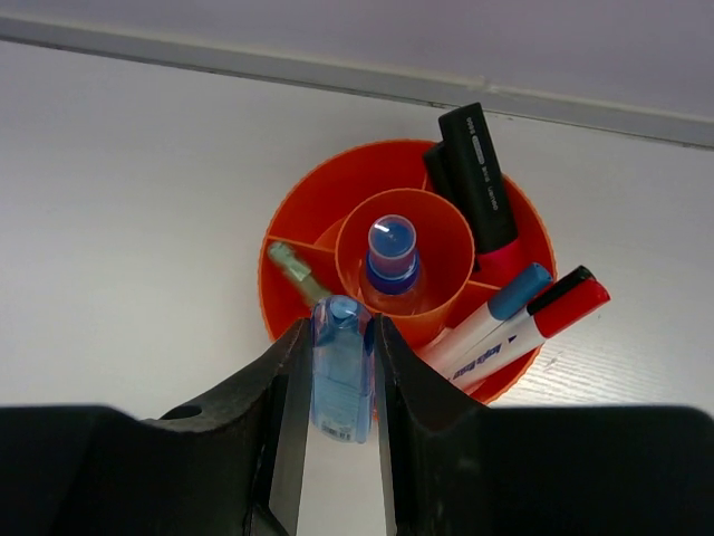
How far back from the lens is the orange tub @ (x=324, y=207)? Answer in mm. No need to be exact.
252 millimeters.
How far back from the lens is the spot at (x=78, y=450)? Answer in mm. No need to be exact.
32 millimeters.
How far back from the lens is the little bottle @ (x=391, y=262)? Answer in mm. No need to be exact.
180 millimeters.
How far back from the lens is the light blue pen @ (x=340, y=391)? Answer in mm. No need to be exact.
163 millimeters.
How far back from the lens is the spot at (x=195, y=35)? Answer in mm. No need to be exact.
401 millimeters.
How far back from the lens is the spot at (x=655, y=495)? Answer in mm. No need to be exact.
30 millimeters.
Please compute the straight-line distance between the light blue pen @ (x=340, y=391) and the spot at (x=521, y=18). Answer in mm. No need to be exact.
291 millimeters.
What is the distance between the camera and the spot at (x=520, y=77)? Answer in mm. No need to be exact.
355 millimeters.
